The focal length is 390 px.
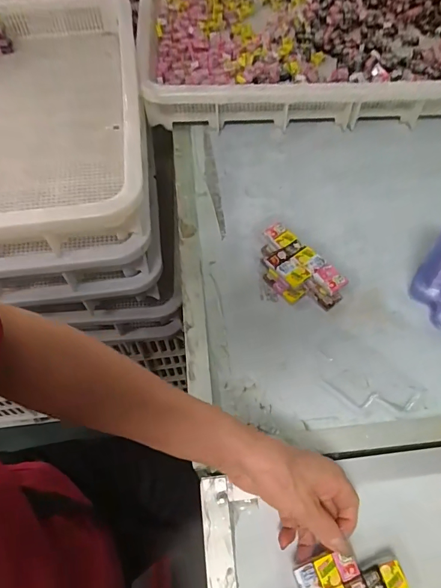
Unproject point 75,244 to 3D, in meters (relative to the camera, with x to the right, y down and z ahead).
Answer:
(-0.182, -0.055, 0.528)

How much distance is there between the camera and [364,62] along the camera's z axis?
714mm

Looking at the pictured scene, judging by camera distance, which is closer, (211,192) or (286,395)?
(286,395)

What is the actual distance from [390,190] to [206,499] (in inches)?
19.08

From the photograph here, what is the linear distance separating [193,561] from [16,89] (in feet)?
3.397

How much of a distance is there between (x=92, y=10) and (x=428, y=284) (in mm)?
688

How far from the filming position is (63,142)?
0.609m

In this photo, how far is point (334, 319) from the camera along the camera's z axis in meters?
0.448

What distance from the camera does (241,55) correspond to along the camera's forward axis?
72.1cm

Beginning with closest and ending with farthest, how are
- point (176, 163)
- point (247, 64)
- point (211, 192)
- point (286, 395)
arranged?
point (286, 395) < point (211, 192) < point (176, 163) < point (247, 64)

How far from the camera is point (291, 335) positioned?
44.4 centimetres

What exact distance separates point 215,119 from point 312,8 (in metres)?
0.345

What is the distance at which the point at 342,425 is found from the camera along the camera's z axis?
1.217ft

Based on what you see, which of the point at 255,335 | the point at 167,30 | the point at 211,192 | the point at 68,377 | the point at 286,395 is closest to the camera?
the point at 68,377

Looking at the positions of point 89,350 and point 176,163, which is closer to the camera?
point 89,350

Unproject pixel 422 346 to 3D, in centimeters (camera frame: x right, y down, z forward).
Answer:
(22.5, 6.1, 42.1)

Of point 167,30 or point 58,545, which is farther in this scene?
point 167,30

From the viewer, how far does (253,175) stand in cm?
61.9

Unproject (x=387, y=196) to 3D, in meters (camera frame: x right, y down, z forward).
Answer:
(0.236, -0.128, 0.572)

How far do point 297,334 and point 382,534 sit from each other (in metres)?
0.221

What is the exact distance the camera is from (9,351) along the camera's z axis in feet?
0.873

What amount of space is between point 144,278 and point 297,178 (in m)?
0.260

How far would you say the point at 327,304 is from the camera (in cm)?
45.5
